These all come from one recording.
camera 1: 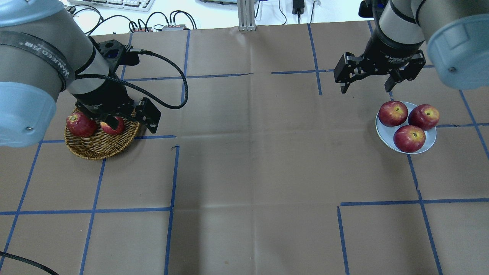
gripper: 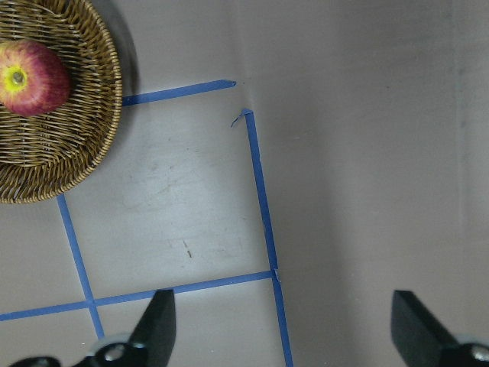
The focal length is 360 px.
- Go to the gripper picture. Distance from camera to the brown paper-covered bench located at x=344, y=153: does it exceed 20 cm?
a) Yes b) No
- a)
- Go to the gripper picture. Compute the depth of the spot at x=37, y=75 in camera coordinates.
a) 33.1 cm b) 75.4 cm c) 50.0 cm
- a)
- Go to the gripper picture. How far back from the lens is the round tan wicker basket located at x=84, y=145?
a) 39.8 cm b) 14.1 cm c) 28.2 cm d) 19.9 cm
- a)
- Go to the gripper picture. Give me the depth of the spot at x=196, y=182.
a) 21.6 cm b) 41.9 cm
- b)
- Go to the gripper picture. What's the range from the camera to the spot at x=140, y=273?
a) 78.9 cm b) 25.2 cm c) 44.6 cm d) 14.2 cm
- c)
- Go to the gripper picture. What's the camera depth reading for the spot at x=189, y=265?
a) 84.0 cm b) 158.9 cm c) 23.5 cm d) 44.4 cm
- d)
